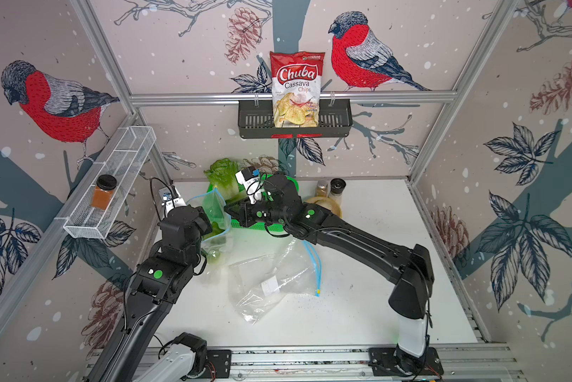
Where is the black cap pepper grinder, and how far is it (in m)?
(338, 184), 1.054 m
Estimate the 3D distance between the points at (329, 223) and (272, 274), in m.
0.441
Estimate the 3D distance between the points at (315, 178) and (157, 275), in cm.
93.9
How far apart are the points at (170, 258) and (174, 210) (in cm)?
9.3
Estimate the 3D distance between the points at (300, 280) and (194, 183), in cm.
70.3
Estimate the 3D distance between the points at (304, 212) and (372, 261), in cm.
17.9
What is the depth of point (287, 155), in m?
1.205
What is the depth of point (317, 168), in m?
1.256
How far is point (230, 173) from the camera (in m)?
1.052
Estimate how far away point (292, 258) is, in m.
0.923
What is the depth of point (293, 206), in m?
0.583
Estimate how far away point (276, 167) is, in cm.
124.8
